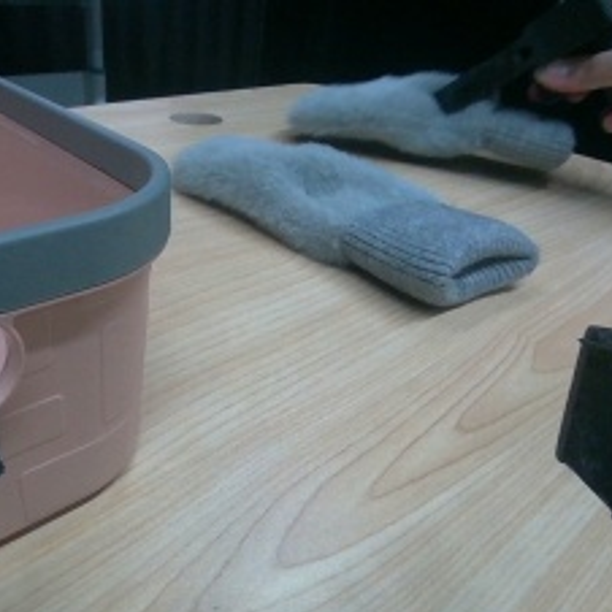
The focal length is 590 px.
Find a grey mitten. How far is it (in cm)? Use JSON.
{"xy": [356, 217], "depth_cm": 30.5}
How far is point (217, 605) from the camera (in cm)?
14.6
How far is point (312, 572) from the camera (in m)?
0.155
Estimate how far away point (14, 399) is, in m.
0.129
